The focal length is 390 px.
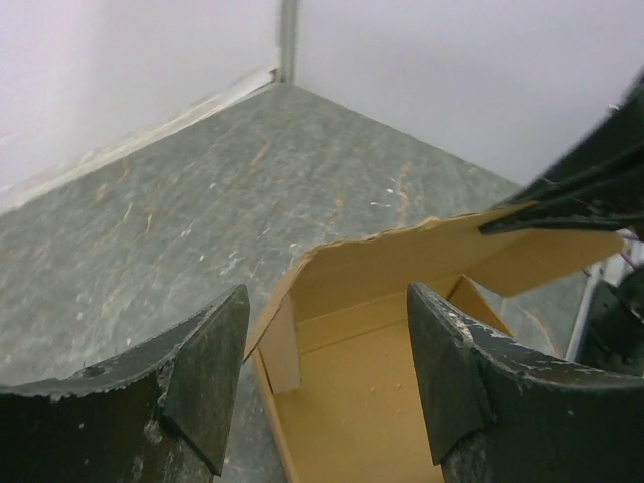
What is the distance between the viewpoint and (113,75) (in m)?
0.589

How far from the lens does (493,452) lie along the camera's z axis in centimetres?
7.1

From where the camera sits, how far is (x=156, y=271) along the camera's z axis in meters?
0.496

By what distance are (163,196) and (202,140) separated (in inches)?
6.36

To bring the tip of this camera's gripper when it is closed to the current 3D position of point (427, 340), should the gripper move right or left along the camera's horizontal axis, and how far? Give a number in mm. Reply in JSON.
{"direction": "right", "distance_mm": 31}

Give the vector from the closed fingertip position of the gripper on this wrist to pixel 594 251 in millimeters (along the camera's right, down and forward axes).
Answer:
(190, -12, 126)

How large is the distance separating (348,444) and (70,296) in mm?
357

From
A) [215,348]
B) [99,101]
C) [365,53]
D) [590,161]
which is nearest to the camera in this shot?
[215,348]

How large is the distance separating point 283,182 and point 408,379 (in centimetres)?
36.7

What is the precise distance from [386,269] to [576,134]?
57.9 cm

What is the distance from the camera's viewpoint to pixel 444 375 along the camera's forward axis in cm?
9.8

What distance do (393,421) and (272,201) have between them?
359mm

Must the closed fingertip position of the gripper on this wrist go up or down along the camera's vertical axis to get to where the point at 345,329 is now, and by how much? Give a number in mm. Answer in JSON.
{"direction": "down", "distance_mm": 76}

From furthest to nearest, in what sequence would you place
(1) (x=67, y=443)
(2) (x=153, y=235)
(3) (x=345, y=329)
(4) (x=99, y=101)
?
(4) (x=99, y=101), (2) (x=153, y=235), (3) (x=345, y=329), (1) (x=67, y=443)

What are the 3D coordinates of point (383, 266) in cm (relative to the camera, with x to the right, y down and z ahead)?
(3.7, 1.7, 26.2)

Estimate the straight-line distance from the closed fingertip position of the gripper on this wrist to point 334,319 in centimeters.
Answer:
24.7

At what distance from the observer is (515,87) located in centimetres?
67.2

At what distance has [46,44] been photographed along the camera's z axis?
0.499 metres

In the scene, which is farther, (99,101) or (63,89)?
(99,101)

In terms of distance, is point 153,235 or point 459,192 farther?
point 459,192

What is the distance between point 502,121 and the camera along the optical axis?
0.716 metres

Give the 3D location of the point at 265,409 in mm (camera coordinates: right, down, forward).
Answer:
(-63, 168, 392)

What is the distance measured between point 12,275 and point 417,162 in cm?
63.2

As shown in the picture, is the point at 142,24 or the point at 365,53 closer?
the point at 142,24

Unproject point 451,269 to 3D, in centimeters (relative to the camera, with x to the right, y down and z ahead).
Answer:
(11.0, 2.5, 35.0)

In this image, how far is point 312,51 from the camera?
864mm

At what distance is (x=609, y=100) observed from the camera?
0.607 metres
